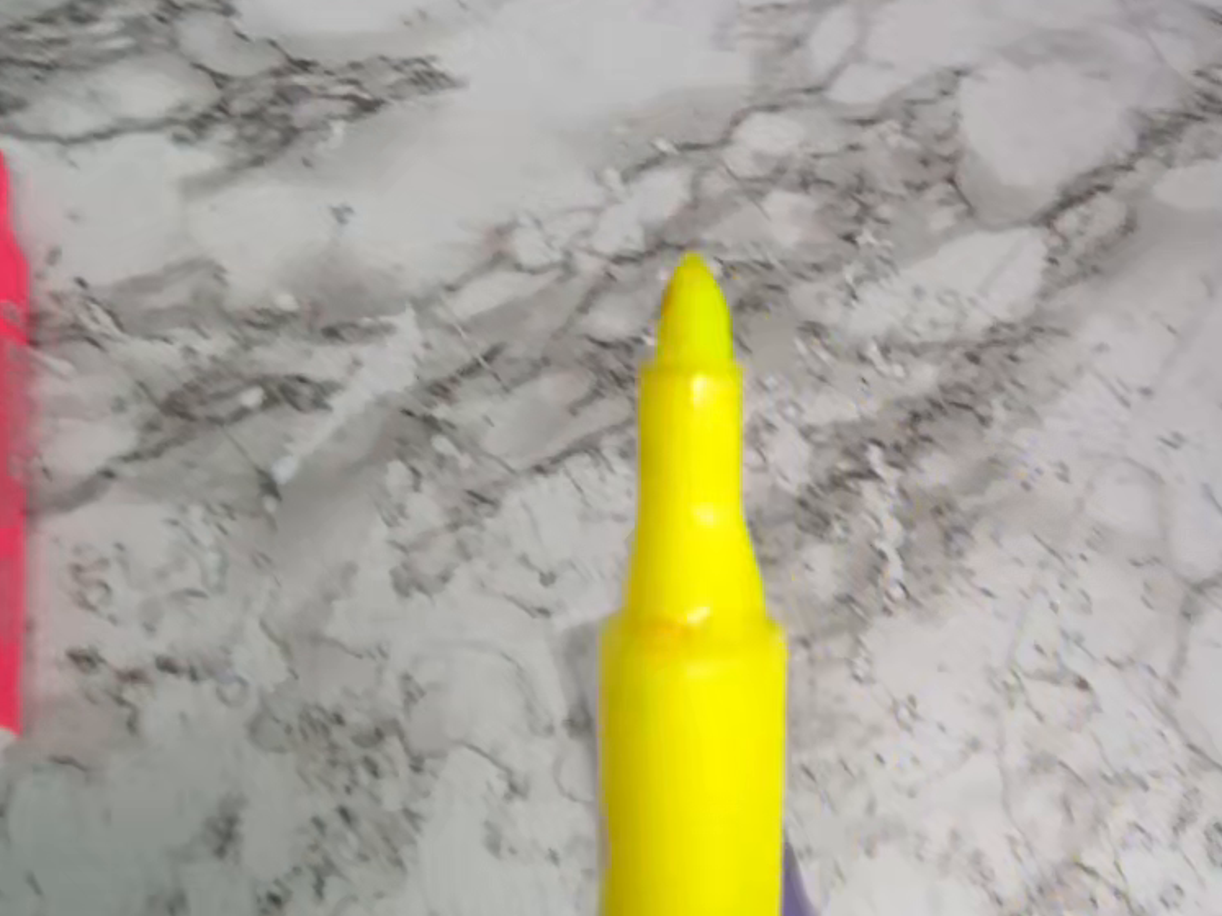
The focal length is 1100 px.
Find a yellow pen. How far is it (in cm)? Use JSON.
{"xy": [694, 650], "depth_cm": 8.4}
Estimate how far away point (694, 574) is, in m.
0.085
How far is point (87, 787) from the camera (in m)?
0.191
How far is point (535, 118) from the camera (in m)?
0.277
